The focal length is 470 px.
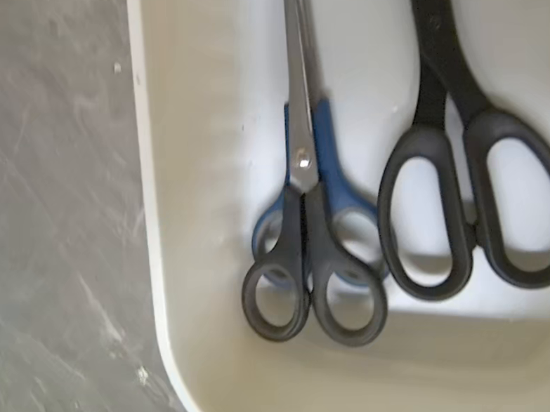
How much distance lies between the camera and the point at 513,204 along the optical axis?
0.189 metres

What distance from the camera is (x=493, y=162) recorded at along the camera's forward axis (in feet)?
0.617

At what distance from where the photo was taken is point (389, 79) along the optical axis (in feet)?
0.645

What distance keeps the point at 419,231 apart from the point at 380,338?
1.97 inches

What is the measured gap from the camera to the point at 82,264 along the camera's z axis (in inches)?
10.90

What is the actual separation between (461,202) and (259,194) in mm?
90

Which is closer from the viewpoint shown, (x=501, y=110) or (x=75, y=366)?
(x=501, y=110)

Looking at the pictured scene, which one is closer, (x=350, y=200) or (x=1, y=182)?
(x=350, y=200)

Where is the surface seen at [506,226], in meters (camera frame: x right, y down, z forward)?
(0.092, 0.007, 0.191)

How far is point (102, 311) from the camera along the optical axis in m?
0.278

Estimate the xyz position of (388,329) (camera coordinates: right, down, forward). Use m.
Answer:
(0.051, 0.051, 0.217)

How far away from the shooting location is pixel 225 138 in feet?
0.701

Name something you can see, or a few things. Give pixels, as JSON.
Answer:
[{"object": "storage box", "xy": [142, 44]}]

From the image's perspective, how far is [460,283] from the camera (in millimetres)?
195

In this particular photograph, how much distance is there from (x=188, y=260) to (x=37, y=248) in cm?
14.1

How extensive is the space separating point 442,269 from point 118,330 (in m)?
0.181

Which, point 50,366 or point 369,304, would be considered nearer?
point 369,304

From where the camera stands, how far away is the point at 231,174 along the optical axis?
0.220m
